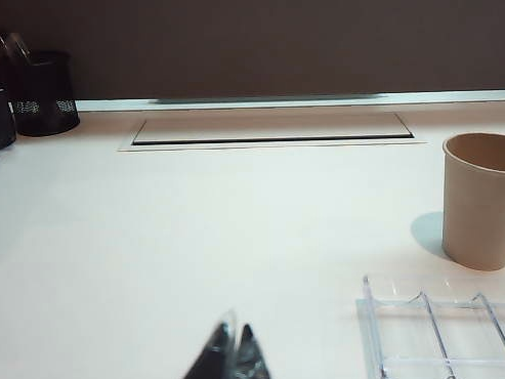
Q1. What side-to-side motion aligns the claw with the cup located at column 496, row 171, in cm? A rough figure will do. Format: JSON Count right as positive.
A1. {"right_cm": 16}

Q2. gap between jaw tips and the tray located at column 440, row 335, in cm? A rough figure will do. Format: JSON
A2. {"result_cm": 26}

Q3. What's the distance to the cup located at column 496, row 171 from the camera position, in cm? A rough figure will do. Format: JSON
A3. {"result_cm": 33}

